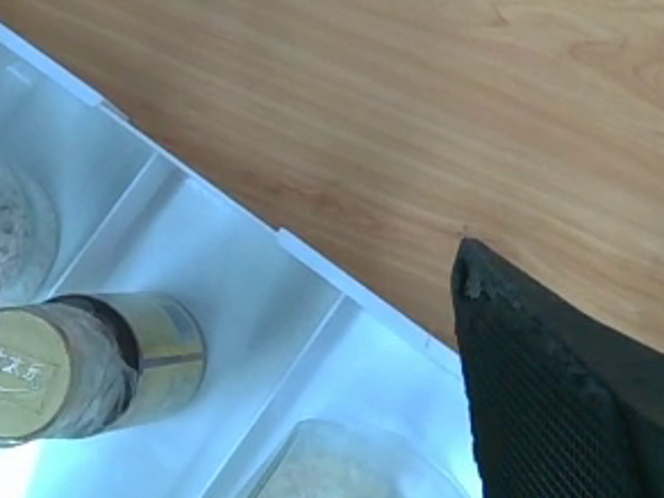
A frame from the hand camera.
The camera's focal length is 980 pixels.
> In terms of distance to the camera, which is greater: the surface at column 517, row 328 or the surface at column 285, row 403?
the surface at column 285, row 403
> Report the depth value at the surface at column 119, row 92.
37.2 cm
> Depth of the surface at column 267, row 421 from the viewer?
35.8 cm
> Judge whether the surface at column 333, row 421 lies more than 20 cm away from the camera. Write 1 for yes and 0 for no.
1
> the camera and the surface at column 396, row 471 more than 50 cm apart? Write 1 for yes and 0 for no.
0
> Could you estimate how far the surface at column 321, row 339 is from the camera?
36.0 cm
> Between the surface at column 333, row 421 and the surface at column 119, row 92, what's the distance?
14.7 cm
